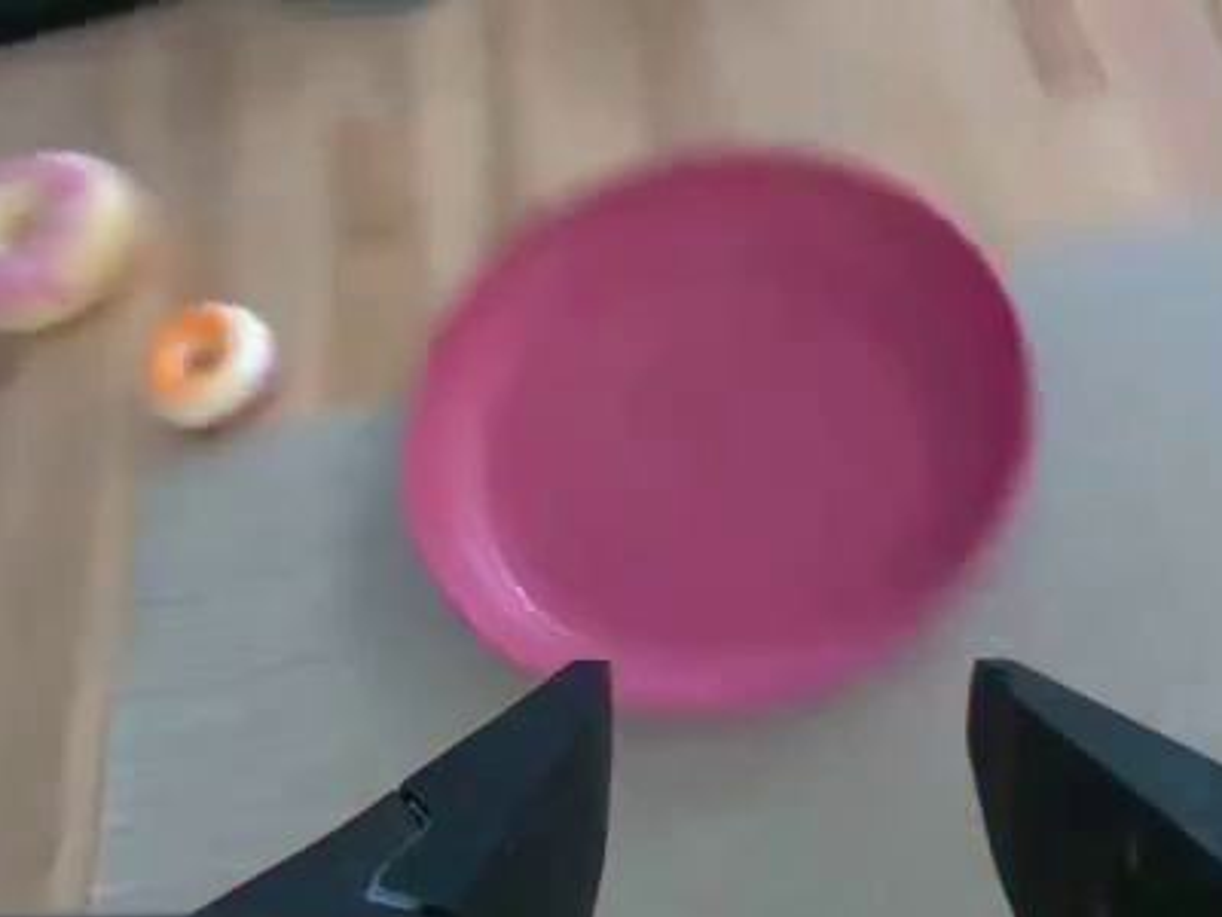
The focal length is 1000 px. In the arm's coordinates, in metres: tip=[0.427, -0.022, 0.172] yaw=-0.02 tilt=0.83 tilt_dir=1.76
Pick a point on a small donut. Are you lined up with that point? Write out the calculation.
Small donut: at (44, 224)
Going straight down, the gripper lands at: (903, 898)
Offset right in the image ~ -0.316 m
Offset up in the image ~ 0.255 m
Image right, in the arm's axes = (cos(yaw), sin(yaw)) = (cos(-0.02), sin(-0.02)) = (1.000, -0.020)
Image up, in the arm's axes = (-sin(yaw), cos(yaw)) = (0.020, 1.000)
Move = offset right * image right + offset up * image up = -0.316 * (1.000, -0.020) + 0.255 * (0.020, 1.000) = (-0.311, 0.261) m
Target = tip + move = (0.427, -0.022) + (-0.311, 0.261) = (0.116, 0.239) m
Length of the move = sqrt((-0.311)**2 + 0.261**2) = 0.406 m
Lined up (within 0.02 m)? 0.406 >= 0.02, so no
